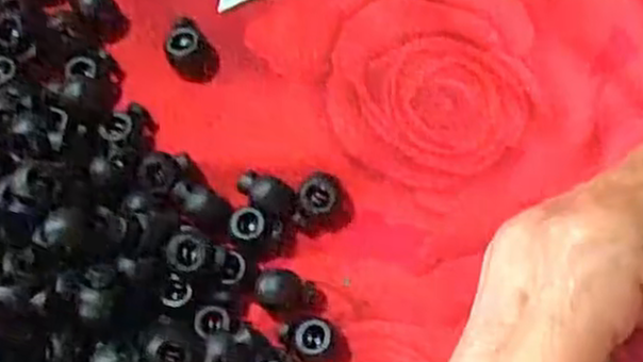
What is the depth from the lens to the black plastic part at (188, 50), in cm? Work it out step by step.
Edges: (170, 27), (211, 79)
True span across the view: about 2.3 cm
Apparent span = sqrt((211 - 170)^2 + (79 - 27)^2) = 66 px
Focal length: about 840 px
Distance from the camera = focal length * true span / apparent span = 840 * 2.3 / 66 = 29.3 cm
